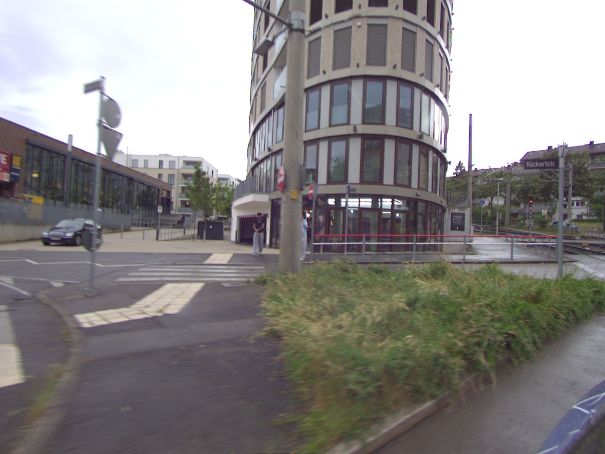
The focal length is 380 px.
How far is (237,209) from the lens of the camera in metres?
30.0

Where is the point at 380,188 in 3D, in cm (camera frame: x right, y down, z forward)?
(379, -182, 1845)

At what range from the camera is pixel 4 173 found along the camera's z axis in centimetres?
2826

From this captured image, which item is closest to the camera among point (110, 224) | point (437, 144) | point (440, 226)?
point (437, 144)

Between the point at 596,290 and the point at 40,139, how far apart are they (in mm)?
39011

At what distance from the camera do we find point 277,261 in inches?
326

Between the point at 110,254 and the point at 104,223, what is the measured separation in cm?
1834

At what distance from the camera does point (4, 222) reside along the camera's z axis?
19560 millimetres

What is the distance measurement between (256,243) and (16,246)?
43.4 feet

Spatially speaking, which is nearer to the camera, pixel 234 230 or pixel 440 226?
pixel 440 226

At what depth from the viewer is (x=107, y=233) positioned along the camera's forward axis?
106 ft

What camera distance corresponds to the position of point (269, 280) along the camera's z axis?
8.52 m

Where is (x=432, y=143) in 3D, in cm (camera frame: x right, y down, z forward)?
(697, -429, 2041)

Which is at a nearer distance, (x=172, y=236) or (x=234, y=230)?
(x=234, y=230)

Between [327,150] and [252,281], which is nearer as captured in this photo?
[252,281]

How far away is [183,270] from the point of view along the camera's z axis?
11772 millimetres

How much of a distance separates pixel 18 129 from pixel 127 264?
83.0 feet

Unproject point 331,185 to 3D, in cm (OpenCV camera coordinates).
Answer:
(150, -206, 1922)

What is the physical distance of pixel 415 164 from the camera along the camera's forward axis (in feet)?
64.3

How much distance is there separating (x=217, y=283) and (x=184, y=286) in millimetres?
850

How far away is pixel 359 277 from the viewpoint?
813cm

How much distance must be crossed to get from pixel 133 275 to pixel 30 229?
646 inches

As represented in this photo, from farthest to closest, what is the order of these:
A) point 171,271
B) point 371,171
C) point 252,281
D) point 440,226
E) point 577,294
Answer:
point 440,226 → point 371,171 → point 171,271 → point 252,281 → point 577,294
